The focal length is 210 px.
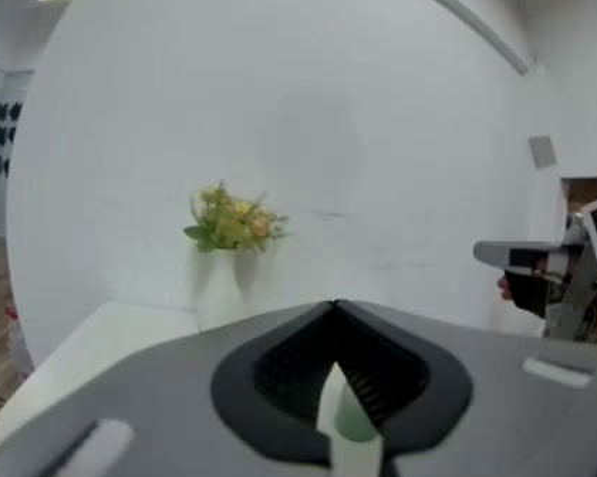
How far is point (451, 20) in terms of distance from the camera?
19.83 inches

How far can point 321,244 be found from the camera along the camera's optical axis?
22.57 inches

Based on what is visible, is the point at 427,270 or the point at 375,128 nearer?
the point at 375,128

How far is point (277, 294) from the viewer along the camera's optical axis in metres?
0.577

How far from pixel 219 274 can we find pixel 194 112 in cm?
37.2

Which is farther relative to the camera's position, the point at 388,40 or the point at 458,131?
the point at 458,131

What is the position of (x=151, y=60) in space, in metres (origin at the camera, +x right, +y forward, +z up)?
(-0.386, 0.372, 0.418)

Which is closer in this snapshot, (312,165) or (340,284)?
(312,165)

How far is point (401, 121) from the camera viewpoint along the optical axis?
1.800ft

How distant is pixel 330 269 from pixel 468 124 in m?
0.783

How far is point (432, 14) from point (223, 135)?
99.0cm

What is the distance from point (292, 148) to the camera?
0.500 metres

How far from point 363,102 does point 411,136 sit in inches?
7.76

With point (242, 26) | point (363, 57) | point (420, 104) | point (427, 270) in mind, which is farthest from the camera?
point (427, 270)

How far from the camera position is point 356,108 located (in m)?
0.510

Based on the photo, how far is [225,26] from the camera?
386 millimetres

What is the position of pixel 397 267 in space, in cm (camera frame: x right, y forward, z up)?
(31.3, 65.0, -10.1)

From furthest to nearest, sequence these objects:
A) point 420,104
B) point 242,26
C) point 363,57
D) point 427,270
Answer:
point 427,270
point 420,104
point 363,57
point 242,26

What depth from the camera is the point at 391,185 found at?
22.98 inches

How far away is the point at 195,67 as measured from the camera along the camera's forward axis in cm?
40.2

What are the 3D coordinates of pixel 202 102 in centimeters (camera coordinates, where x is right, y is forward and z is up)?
(-23.8, 42.9, 31.1)

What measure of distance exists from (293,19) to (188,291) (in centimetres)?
78.8

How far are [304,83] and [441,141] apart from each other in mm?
512
